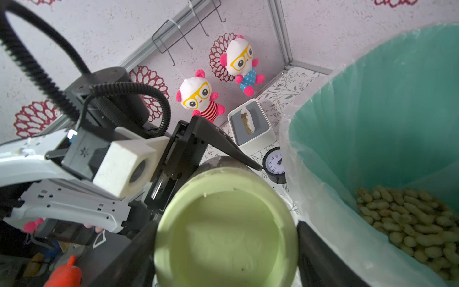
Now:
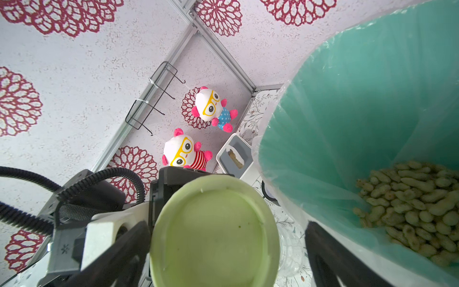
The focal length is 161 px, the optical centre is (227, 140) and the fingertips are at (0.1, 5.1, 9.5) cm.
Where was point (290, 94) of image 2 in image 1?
[347, 75]
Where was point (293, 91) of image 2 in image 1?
[352, 73]
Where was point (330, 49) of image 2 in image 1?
[417, 41]
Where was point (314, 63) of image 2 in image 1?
[389, 51]
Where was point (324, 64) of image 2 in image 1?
[398, 58]
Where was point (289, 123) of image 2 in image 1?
[330, 105]
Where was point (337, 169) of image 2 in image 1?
[347, 170]
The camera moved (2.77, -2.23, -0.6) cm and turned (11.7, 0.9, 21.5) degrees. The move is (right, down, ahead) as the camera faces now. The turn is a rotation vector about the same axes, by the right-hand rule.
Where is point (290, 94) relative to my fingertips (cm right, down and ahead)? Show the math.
In image 1: (347, 75)
Lens distortion: small, but non-square pixels can throw off triangulation
Estimated depth ≈ 22.3 cm
Right of the camera ≈ 8.7 cm
Down from the camera ≈ -5.9 cm
Offset = (right, down, depth) - fingertips = (8.7, -5.9, 22.3) - (0.1, 5.1, 9.5) = (8.6, -11.0, 12.8) cm
Between the fingers? no
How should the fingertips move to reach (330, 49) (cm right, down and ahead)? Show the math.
In image 1: (417, 41)
Lens distortion: small, but non-square pixels can throw off triangulation
Estimated depth ≈ 21.3 cm
Right of the camera ≈ 13.6 cm
Down from the camera ≈ -11.3 cm
Offset = (right, down, depth) - fingertips = (13.6, -11.3, 21.3) - (0.1, 5.1, 9.5) = (13.5, -16.4, 11.8) cm
Between the fingers? no
